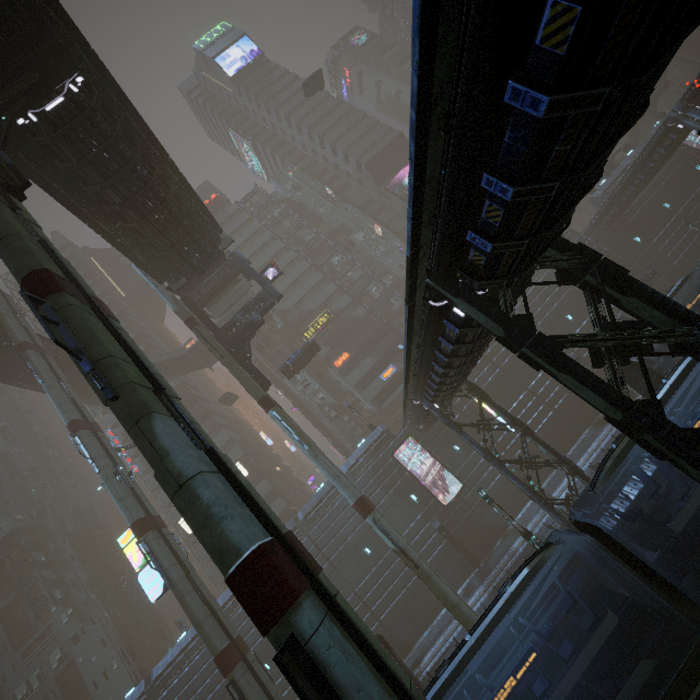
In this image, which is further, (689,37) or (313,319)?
(689,37)

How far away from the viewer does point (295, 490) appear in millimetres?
53469

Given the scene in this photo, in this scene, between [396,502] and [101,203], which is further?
[396,502]

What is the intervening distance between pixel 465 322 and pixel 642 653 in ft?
30.0

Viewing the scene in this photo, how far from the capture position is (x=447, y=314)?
10641 millimetres

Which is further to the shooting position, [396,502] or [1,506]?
[1,506]

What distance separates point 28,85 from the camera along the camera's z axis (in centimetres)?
1313

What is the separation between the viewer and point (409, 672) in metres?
17.7

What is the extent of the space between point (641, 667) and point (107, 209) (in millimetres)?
26015

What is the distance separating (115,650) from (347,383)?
43.9 metres

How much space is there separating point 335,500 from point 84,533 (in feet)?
157

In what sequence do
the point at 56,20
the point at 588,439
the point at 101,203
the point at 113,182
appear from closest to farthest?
the point at 56,20 → the point at 113,182 → the point at 101,203 → the point at 588,439

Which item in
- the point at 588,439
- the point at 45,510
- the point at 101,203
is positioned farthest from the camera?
the point at 45,510

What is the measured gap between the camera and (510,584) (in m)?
9.83

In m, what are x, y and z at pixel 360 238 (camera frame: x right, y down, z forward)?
(1.71, -18.27, 57.59)

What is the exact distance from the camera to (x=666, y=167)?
39.9m

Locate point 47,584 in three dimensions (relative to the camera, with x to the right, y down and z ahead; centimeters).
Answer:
(-3886, 3014, 4497)

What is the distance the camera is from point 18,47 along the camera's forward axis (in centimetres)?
1298

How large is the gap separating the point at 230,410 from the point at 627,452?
192ft

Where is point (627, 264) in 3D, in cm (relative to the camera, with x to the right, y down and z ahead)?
(2916, -903, 3681)

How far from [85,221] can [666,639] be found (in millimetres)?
28903

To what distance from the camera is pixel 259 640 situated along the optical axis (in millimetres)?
29609

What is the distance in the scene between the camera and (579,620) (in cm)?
975
